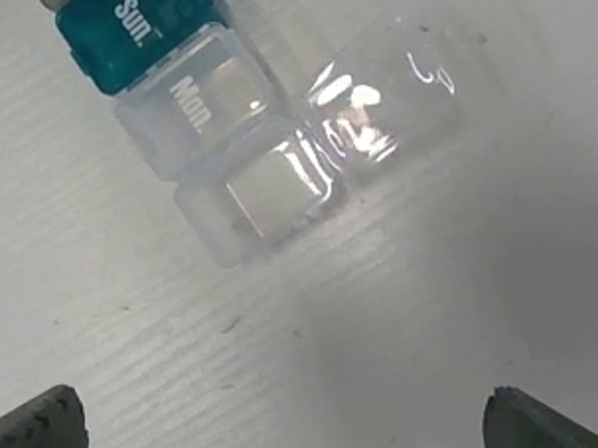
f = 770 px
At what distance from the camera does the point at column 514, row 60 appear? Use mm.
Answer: It's about 221 millimeters away.
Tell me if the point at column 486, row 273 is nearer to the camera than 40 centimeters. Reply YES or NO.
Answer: YES.
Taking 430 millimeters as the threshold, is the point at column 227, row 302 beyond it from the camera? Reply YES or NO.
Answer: NO.
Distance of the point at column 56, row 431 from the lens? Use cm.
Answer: I'd estimate 13.8 centimeters.
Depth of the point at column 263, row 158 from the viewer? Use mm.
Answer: 232 millimeters or so.
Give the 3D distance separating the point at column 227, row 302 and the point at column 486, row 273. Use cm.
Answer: They're about 7.7 centimeters apart.
